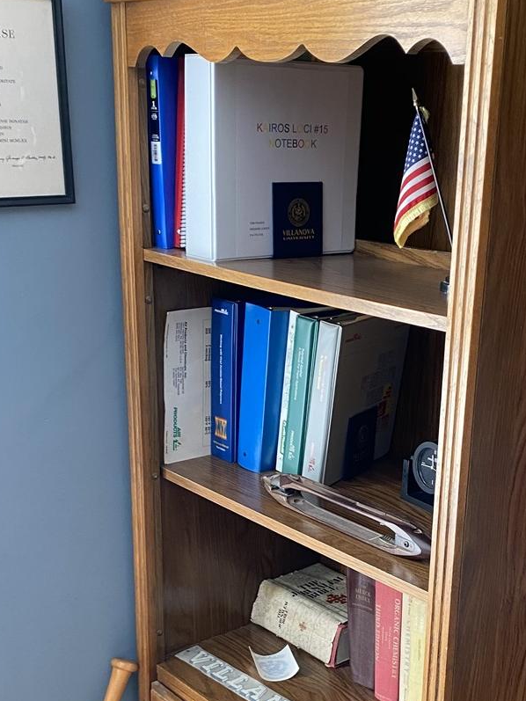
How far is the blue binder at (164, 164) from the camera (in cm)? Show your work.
Edge pixels: (162, 55), (162, 249)
Actual size ≈ 30.1 cm
Size in pixels = 249 - 55 = 194 px
Focal length ≈ 1030 px
Depth = focal length * actual size / size in pixels = 1030 * 30.1 / 194 = 159.8 cm
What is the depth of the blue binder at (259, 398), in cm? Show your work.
Edge pixels: (266, 305), (255, 473)
Actual size ≈ 27.3 cm
Size in pixels = sqrt((266 - 255)^2 + (473 - 305)^2) = 168 px
Depth = focal length * actual size / size in pixels = 1030 * 27.3 / 168 = 167.4 cm
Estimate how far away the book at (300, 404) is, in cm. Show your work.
Edge pixels: (307, 314), (289, 473)
Actual size ≈ 25.2 cm
Size in pixels = sqrt((307 - 289)^2 + (473 - 314)^2) = 160 px
Depth = focal length * actual size / size in pixels = 1030 * 25.2 / 160 = 162.2 cm
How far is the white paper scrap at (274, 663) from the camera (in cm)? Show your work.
Edge pixels: (253, 663), (298, 663)
Actual size ≈ 8.0 cm
Size in pixels = 298 - 253 = 45 px
Depth = focal length * actual size / size in pixels = 1030 * 8.0 / 45 = 183.1 cm
